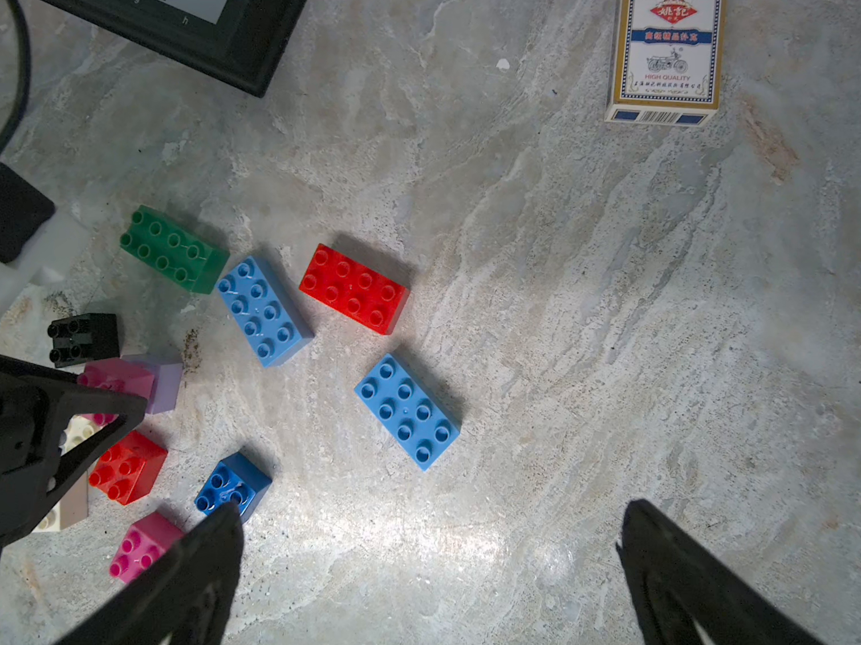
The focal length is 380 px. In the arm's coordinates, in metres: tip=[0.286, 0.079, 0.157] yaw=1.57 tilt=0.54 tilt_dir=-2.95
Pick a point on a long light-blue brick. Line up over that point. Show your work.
Long light-blue brick: pixel (406, 411)
Going straight down, the gripper lands at: (454, 404)
Offset right in the picture: about -0.027 m
Offset up in the picture: about -0.002 m
Picture right, in the arm's axes = (cos(yaw), sin(yaw)) = (cos(1.57), sin(1.57)) = (0.001, 1.000)
Picture up, in the arm's axes = (-sin(yaw), cos(yaw)) = (-1.000, 0.001)
Move = offset right * picture right + offset up * picture up = -0.027 * (0.001, 1.000) + (-0.002) * (-1.000, 0.001) = (0.002, -0.027) m
New position = tip + move = (0.286, 0.079) + (0.002, -0.027) = (0.288, 0.052) m
Distance to move = sqrt(0.002^2 + (-0.027)^2) = 0.027 m
Lined up already (within 0.02 m)? 0.027 >= 0.02, so no
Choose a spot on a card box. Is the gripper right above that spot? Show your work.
Card box: pixel (663, 48)
Going straight down, the gripper lands at: (454, 404)
Offset right in the picture: about 0.123 m
Offset up in the picture: about 0.199 m
Picture right, in the arm's axes = (cos(yaw), sin(yaw)) = (cos(1.57), sin(1.57)) = (0.001, 1.000)
Picture up, in the arm's axes = (-sin(yaw), cos(yaw)) = (-1.000, 0.001)
Move = offset right * picture right + offset up * picture up = 0.123 * (0.001, 1.000) + 0.199 * (-1.000, 0.001) = (-0.199, 0.123) m
New position = tip + move = (0.286, 0.079) + (-0.199, 0.123) = (0.087, 0.202) m
Distance to move = sqrt((-0.199)^2 + 0.123^2) = 0.234 m
Lined up (within 0.02 m)? 0.234 >= 0.02, so no
